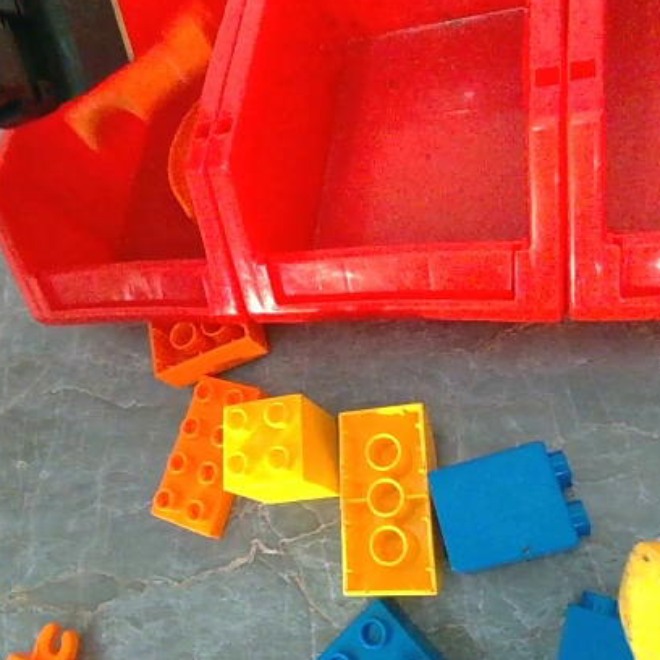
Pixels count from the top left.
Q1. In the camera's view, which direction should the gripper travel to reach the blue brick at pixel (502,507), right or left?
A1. right

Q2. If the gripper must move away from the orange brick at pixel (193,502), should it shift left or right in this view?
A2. right

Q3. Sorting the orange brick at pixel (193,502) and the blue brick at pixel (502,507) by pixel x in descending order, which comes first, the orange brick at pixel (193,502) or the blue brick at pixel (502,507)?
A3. the blue brick

